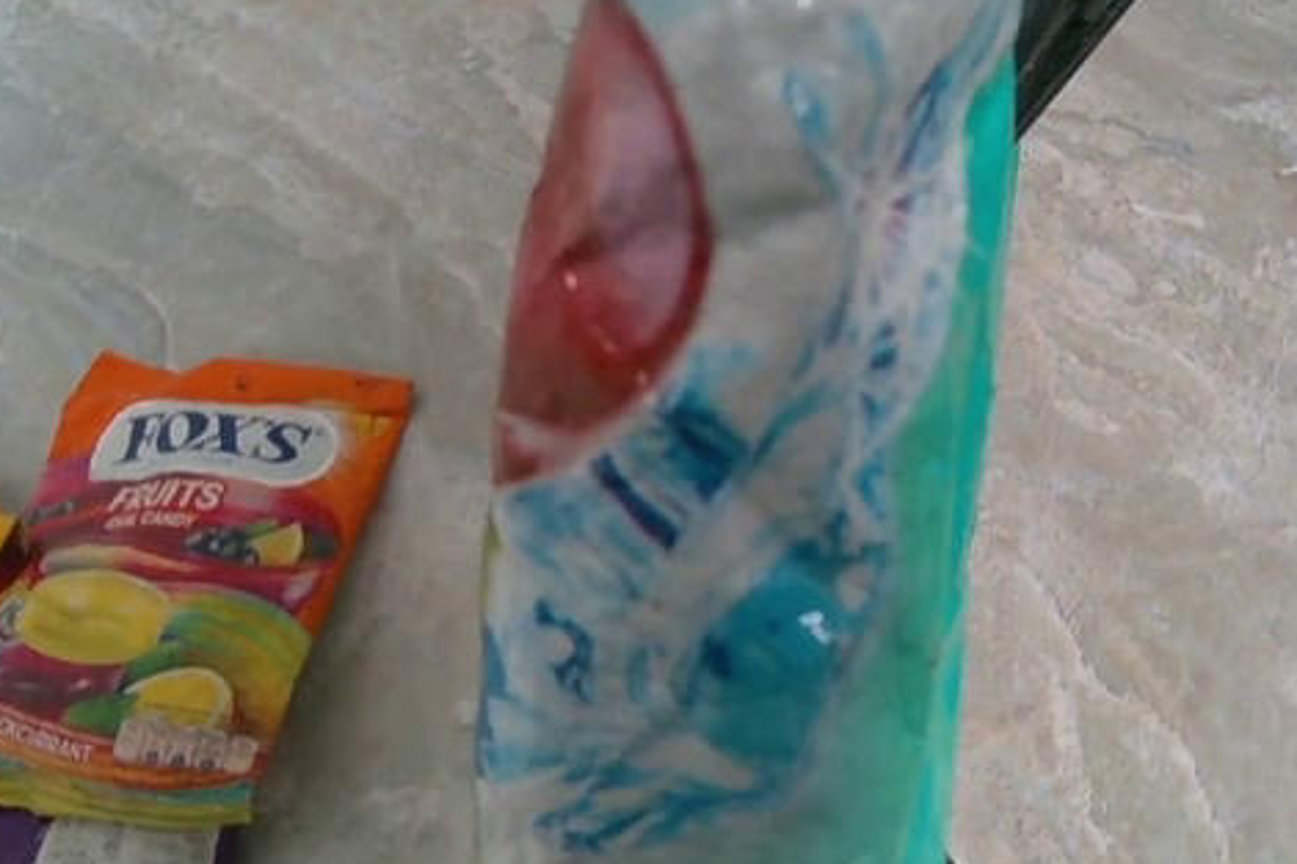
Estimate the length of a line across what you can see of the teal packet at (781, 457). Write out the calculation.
Real size ≈ 3.0 cm
Endpoints: (494, 431), (981, 476)
Size in the image = √((981 − 494)² + (476 − 431)²) = 489 px
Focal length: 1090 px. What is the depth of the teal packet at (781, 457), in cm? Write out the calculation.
Distance from the camera = focal length × real size ÷ size in the image = 1090 × 3.0 ÷ 489 = 6.7 cm
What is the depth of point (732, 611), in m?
0.061
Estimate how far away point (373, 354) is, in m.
0.407
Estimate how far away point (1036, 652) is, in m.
0.327
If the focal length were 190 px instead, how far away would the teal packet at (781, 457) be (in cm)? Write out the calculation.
Distance from the camera = focal length × real size ÷ size in the image = 190 × 3.0 ÷ 489 = 1.2 cm
